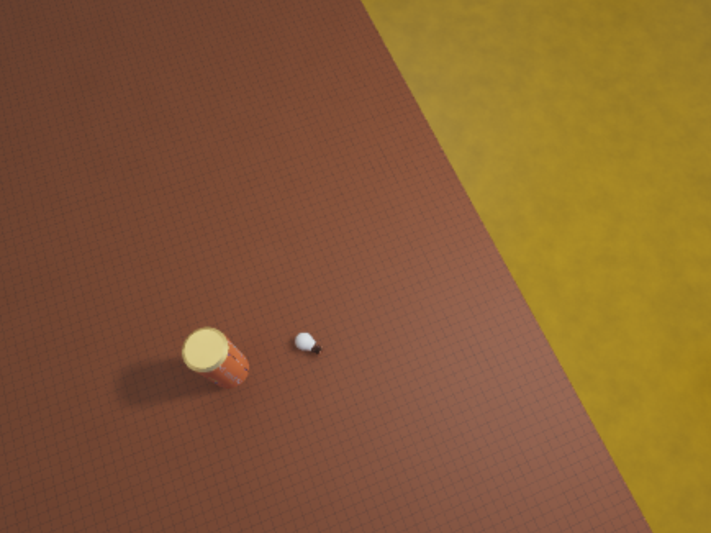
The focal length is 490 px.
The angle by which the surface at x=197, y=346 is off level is 1°.
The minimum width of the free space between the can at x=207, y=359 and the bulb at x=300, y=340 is 7.1 cm.
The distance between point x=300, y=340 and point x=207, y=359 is 15.3 cm.
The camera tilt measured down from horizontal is 68°.
